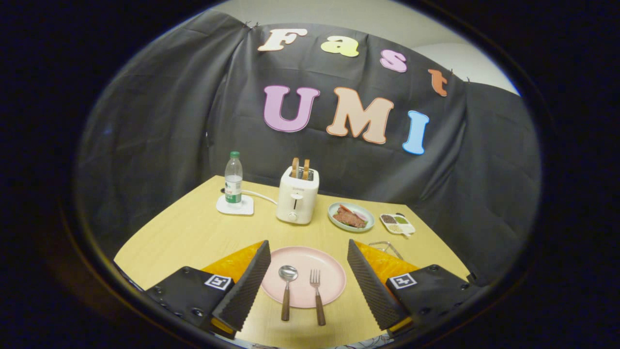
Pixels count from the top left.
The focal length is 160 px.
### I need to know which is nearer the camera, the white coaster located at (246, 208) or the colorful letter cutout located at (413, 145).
white coaster

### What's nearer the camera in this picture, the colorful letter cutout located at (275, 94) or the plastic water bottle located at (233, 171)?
plastic water bottle

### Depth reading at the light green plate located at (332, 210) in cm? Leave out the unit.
64

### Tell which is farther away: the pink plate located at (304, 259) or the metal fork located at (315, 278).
pink plate

